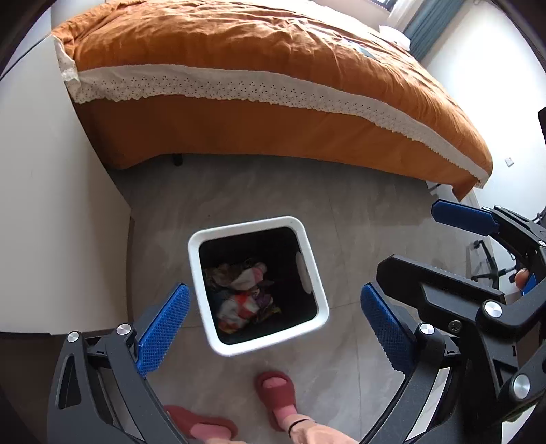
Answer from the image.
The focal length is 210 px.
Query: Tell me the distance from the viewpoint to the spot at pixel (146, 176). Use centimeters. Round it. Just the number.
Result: 64
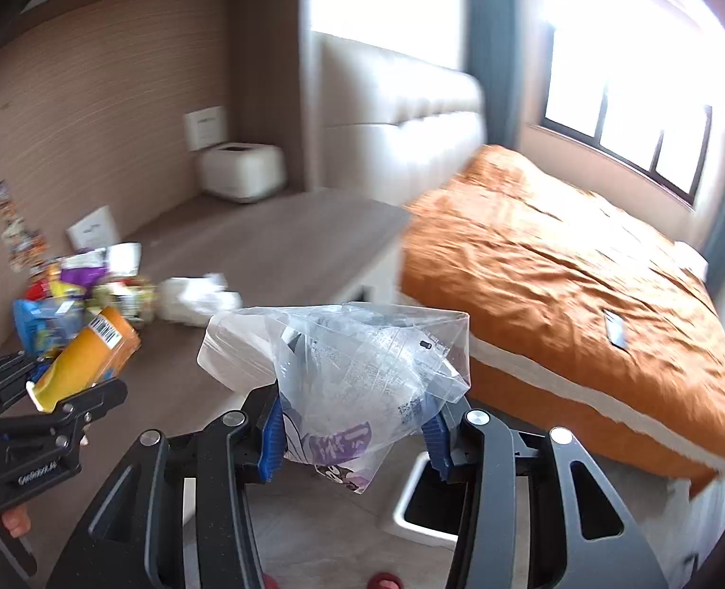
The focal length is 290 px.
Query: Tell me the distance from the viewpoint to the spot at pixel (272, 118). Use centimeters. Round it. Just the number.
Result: 46
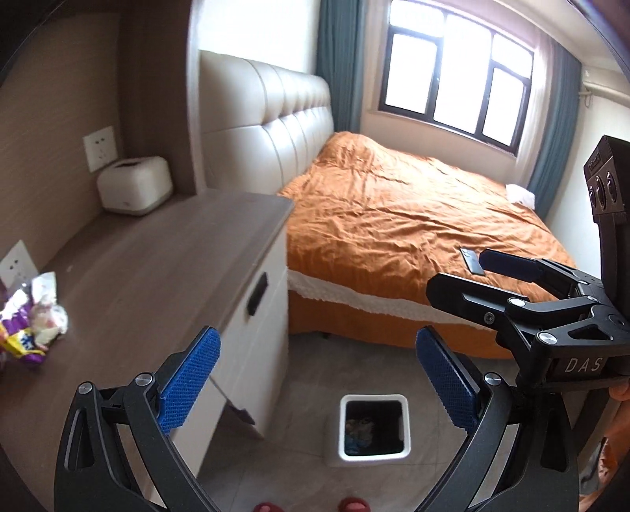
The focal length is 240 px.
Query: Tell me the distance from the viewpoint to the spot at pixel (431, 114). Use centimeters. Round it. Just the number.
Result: 189
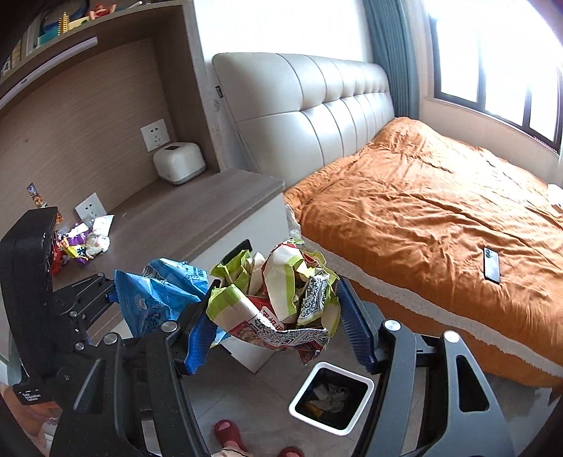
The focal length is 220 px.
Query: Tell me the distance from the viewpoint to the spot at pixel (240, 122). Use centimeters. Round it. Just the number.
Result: 67
